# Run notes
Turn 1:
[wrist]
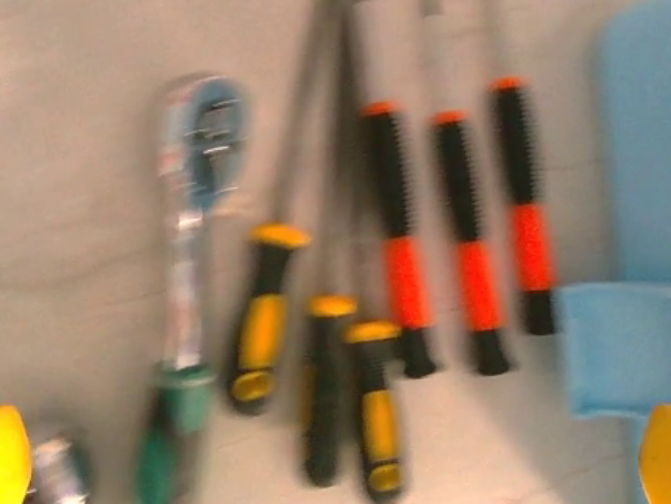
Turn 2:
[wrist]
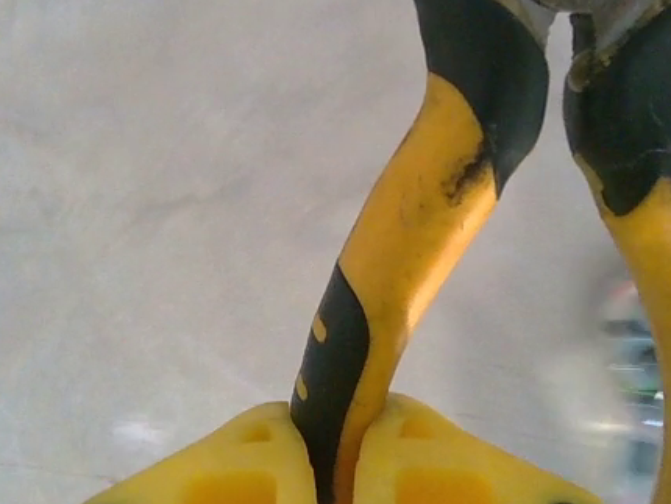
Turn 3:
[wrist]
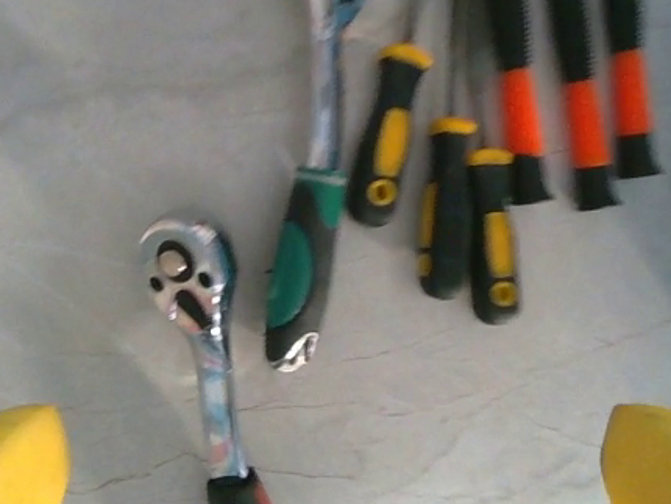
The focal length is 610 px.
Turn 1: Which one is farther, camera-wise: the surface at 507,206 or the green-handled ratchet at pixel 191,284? surface at 507,206
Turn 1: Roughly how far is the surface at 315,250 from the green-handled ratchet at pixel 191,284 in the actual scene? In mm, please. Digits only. 44
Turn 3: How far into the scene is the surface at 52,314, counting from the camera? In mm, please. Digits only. 186
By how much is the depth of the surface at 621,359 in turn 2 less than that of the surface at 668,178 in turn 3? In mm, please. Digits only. 67
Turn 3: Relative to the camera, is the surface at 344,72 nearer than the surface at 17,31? Nope.
